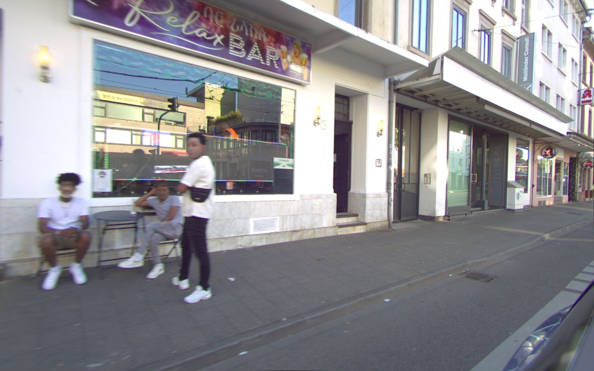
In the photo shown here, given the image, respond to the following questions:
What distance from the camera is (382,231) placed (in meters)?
7.74

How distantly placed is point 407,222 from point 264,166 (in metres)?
5.58

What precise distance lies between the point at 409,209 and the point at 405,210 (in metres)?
0.13

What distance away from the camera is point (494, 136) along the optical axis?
46.1 feet

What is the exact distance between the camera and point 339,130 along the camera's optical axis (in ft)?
25.6

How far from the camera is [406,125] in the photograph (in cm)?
1089

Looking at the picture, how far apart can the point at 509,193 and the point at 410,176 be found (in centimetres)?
658

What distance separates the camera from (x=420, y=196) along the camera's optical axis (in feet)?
33.9

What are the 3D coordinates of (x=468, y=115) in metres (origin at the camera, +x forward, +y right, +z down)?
(11.08, 6.32, -2.31)

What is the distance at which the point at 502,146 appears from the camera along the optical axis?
1392cm

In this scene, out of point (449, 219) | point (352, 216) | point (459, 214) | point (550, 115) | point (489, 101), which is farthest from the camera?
point (550, 115)

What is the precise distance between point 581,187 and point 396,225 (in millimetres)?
22438

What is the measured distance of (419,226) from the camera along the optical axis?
8.83 metres

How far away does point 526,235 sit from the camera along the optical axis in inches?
336

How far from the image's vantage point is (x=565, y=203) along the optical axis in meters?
18.0

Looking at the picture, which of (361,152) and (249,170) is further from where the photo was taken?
(361,152)

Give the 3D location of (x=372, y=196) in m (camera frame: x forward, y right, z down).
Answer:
(7.82, 2.01, 0.35)

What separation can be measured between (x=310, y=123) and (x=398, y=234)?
347 centimetres

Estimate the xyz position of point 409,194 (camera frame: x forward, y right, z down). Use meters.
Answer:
(10.66, 4.05, 0.42)

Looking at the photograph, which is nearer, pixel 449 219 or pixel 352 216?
pixel 352 216

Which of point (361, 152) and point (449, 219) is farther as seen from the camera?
point (449, 219)

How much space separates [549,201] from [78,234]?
22.3 meters

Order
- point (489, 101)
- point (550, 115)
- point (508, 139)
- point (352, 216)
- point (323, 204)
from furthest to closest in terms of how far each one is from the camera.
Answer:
point (508, 139)
point (550, 115)
point (489, 101)
point (352, 216)
point (323, 204)
